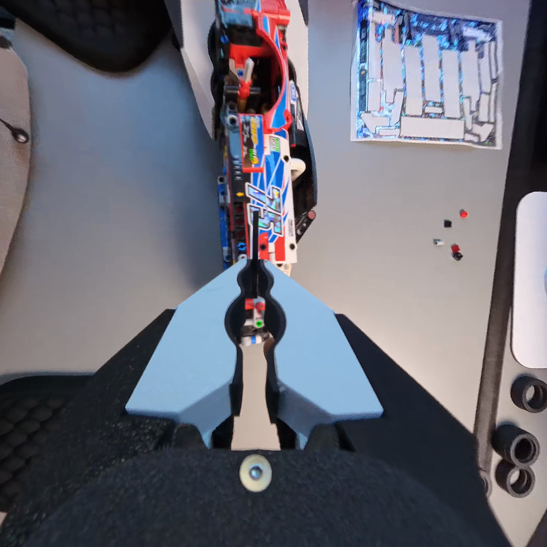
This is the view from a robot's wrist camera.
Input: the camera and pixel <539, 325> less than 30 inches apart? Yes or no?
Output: yes
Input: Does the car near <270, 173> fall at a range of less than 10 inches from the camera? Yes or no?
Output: yes
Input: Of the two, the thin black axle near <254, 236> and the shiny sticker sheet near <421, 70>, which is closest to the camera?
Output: the thin black axle
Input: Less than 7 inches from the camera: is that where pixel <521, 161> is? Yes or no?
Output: no
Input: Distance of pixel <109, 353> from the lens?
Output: 10.5 inches
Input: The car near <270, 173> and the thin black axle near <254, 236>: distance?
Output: 2.1 inches
